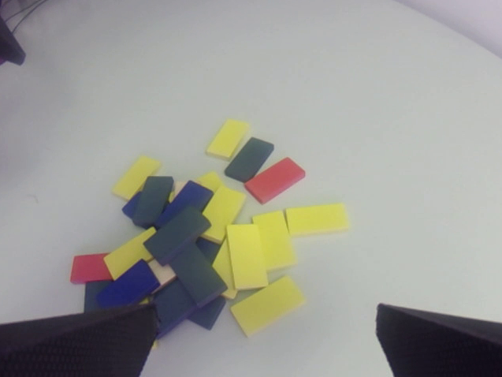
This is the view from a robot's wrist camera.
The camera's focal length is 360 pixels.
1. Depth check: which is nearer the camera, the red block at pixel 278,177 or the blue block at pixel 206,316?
The blue block
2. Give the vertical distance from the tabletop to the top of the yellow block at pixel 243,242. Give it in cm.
About 1.6 cm
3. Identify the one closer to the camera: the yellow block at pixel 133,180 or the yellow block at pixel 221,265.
The yellow block at pixel 221,265
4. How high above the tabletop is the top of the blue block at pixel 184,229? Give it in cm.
About 2.1 cm
